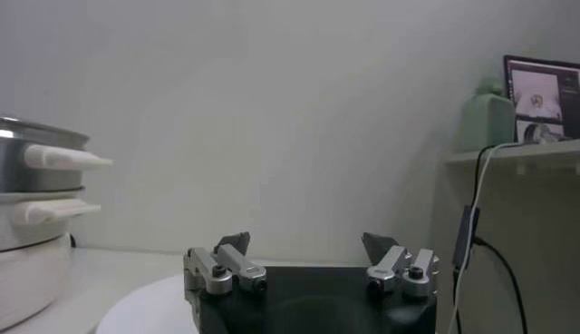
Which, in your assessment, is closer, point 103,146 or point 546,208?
point 103,146

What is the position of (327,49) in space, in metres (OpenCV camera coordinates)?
(0.082, -0.285, 0.711)

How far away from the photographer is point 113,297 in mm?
423

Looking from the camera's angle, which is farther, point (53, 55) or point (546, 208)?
point (546, 208)

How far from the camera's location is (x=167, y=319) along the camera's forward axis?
0.35 m

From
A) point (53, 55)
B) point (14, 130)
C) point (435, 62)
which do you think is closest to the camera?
point (14, 130)

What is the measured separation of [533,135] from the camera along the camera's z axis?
1.897 feet

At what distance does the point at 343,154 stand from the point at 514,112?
411 mm

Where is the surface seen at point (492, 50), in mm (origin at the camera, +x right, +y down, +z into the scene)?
(522, -308, 771)

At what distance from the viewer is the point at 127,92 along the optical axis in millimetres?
654

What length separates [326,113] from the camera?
2.328 feet

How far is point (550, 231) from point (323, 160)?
2.071 feet

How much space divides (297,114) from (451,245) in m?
0.51

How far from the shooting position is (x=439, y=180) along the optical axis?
2.452 ft

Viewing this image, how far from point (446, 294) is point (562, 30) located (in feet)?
2.52

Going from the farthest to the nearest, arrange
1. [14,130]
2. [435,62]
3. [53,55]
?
[435,62], [53,55], [14,130]

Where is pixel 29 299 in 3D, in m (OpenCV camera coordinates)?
(-0.300, 0.149, 0.336)

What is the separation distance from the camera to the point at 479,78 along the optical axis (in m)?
0.77

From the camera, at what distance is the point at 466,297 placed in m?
0.76

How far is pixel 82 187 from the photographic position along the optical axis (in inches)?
16.39

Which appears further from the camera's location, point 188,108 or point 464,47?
point 464,47

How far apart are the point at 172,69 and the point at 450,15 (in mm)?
703

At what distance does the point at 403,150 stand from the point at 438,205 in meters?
0.17
